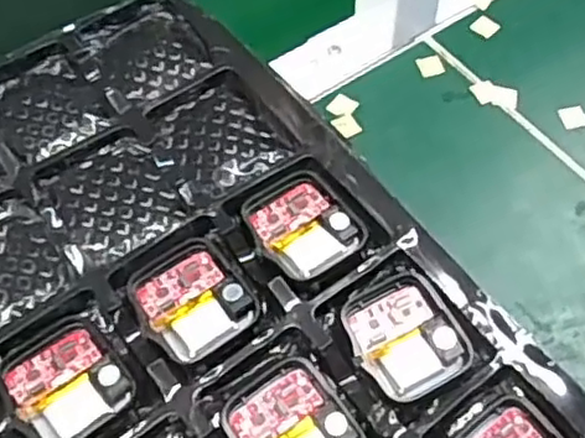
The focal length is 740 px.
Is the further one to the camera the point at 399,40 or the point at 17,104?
the point at 399,40

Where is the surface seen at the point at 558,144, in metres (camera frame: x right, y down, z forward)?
(0.163, -0.046, 0.449)

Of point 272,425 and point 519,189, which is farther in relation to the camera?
point 519,189

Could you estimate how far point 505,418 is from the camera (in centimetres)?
24.6

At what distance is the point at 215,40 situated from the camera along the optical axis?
12.88 inches

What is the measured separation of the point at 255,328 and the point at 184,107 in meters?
0.110

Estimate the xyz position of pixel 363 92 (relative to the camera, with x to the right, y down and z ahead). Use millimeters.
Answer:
(45, -81, 472)

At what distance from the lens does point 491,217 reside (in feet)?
1.392

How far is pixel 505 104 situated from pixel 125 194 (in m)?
0.267

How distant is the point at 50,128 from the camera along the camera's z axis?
0.317 m

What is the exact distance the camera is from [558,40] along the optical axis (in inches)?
19.81

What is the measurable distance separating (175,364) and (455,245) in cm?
21.0

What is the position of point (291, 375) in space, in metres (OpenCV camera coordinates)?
(0.000, 0.053, 0.254)

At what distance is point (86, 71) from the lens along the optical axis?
13.04 inches

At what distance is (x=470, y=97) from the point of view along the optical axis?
0.469 metres

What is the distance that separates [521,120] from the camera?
459 mm

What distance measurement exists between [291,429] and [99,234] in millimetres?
106

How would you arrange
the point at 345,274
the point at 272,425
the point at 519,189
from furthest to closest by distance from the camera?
the point at 519,189
the point at 345,274
the point at 272,425

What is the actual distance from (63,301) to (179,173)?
6.8 centimetres

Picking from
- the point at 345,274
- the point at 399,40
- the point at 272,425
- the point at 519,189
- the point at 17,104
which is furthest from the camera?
the point at 399,40

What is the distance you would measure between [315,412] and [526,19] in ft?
1.183

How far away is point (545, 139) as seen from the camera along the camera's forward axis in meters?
0.451

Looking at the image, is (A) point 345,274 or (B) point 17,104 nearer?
(A) point 345,274
